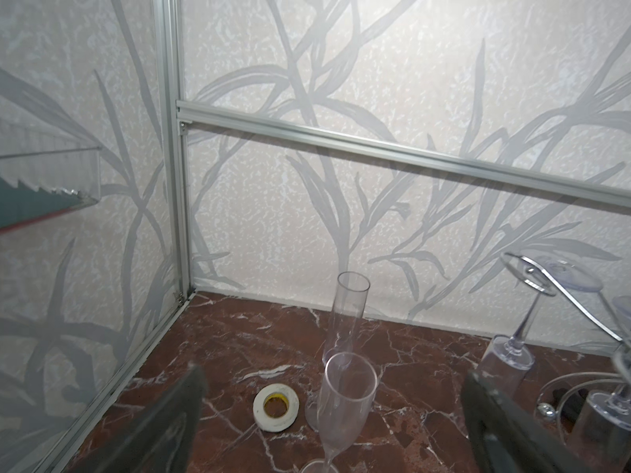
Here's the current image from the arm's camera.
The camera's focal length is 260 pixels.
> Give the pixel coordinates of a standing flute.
(342, 409)
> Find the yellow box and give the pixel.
not found
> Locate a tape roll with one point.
(275, 407)
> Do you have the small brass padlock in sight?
no
